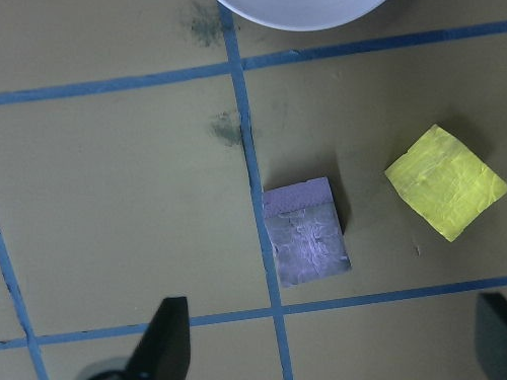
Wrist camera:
<question>Does the yellow block at pixel (446, 182) measure less than 36 mm from side to side? Reply YES or NO.</question>
<answer>NO.</answer>
<question>how long is the purple block at pixel (306, 239)</question>
<answer>~81 mm.</answer>
<question>What's the minimum gripper opening that fits around the purple block at pixel (306, 239)?</question>
<answer>~56 mm.</answer>
<question>Range to the yellow block at pixel (446, 182)?</question>
<answer>~359 mm.</answer>
<question>Report the depth value at the purple block at pixel (306, 239).</question>
<answer>~370 mm.</answer>
